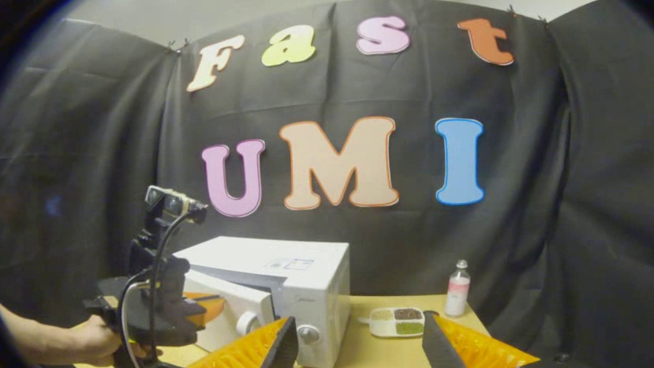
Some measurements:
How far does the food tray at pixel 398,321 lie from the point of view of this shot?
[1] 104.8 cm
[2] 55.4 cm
2
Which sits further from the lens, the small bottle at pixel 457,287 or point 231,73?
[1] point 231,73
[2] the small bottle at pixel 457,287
1
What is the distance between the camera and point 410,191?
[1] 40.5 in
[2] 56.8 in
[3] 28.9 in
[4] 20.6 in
3
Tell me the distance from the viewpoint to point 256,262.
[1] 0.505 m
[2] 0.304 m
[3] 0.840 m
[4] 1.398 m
1
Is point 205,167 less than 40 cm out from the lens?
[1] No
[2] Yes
1
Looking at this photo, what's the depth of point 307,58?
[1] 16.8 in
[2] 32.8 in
2
